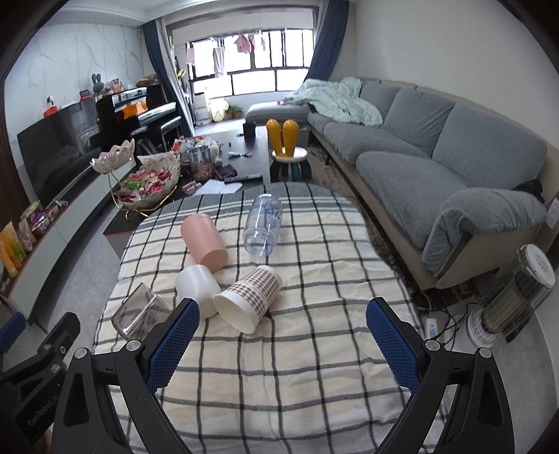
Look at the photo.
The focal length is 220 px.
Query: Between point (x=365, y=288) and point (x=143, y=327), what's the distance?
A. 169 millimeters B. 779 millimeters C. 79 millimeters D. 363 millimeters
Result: D
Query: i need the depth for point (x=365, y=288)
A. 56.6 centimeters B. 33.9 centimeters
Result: B
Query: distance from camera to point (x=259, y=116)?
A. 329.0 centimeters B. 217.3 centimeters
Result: B
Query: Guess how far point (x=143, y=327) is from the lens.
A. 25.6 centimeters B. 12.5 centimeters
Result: A
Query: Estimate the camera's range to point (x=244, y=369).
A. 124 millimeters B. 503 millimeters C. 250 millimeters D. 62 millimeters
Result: C
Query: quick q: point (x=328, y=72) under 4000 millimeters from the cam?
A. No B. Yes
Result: B
